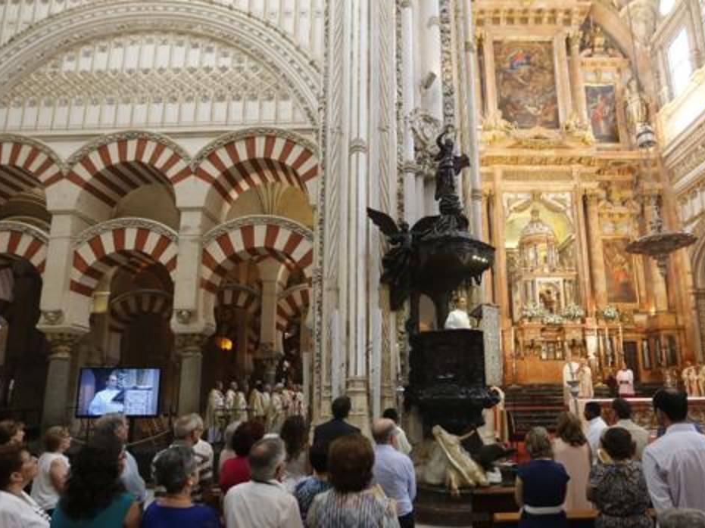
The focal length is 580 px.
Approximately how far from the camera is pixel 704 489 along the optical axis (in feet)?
7.68

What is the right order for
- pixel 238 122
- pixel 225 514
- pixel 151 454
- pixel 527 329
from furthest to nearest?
1. pixel 527 329
2. pixel 238 122
3. pixel 151 454
4. pixel 225 514

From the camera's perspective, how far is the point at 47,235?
10587 millimetres

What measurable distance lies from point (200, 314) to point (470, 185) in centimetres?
521

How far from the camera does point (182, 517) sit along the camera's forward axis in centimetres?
213

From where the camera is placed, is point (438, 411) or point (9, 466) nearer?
point (9, 466)

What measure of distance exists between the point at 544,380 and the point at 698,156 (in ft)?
26.9

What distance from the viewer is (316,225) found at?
9252 mm

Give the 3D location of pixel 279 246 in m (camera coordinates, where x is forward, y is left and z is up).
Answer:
(10.05, 1.23, 0.29)

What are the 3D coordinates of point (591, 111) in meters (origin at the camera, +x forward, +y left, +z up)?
(20.50, -8.62, 5.52)

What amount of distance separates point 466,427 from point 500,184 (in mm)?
14453

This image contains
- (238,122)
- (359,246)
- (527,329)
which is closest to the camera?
(359,246)

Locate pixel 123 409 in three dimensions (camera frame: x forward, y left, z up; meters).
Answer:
(9.43, 3.57, -2.29)

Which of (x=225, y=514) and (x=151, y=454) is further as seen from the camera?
(x=151, y=454)

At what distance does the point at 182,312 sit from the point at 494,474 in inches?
246

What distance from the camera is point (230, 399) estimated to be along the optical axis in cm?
1032

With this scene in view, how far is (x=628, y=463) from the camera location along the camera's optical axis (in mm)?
2643

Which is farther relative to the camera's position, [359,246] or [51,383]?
[51,383]

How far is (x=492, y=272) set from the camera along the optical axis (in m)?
18.3

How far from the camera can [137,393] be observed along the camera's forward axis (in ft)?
31.3

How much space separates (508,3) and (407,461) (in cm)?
2106

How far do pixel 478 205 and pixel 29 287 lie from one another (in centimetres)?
1011

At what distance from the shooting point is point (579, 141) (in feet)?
63.7
